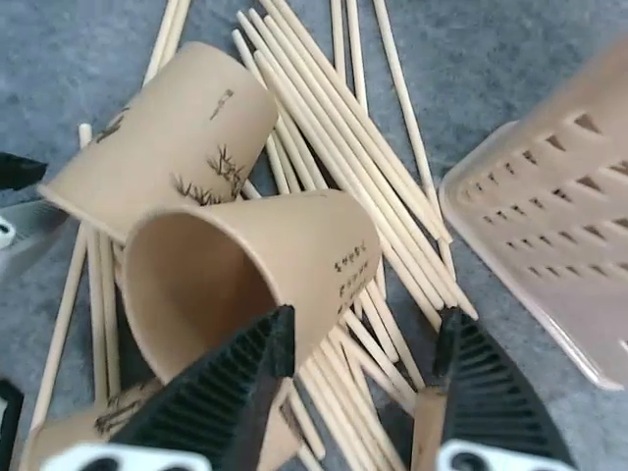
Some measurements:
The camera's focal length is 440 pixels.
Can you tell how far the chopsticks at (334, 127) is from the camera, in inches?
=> Close to 9.2 in.
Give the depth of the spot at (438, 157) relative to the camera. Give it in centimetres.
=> Around 24.2 cm.
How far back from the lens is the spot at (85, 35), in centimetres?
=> That's 24.1 cm.
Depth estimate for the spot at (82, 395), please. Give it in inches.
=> Somewhere near 8.6 in.
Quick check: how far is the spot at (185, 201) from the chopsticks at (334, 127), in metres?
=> Just about 0.094 m.
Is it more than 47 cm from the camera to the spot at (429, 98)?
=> no
